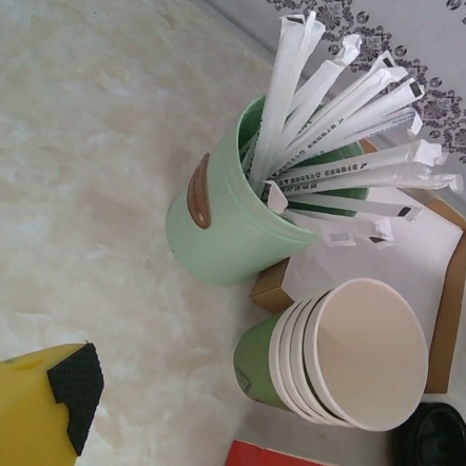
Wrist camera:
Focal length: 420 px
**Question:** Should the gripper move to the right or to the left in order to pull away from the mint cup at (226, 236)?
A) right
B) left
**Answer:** A

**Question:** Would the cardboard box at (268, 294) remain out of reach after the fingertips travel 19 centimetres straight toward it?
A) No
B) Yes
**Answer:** B

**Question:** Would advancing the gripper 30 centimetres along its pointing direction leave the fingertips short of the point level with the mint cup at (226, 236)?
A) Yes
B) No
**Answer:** B

